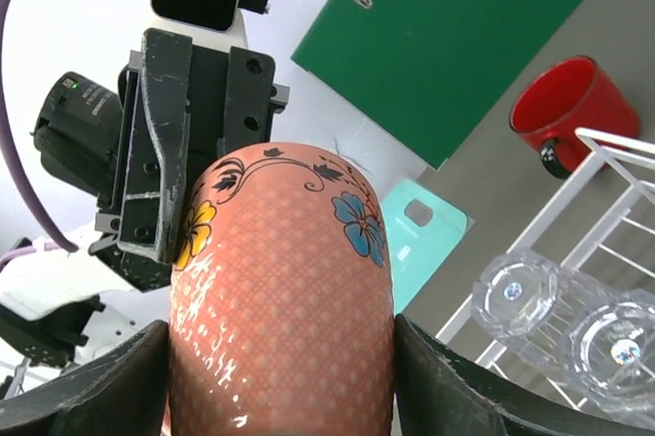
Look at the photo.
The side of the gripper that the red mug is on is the right.
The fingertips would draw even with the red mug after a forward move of two hundred eighty-six millimetres.
